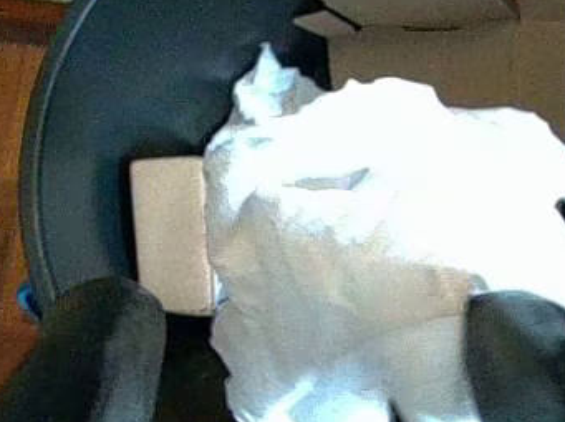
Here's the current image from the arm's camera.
### How far away does the black bin seen at (98,100) sit from the point where this was shot in millimetres? Format: JSON
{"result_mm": 332}

### How far does the spot at (446,22) lie from the point of view of this shot in millimetres? Format: JSON
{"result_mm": 366}

### So how far is the spot at (391,15) from the spot at (554,402) in millimetres? Format: JSON
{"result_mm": 339}

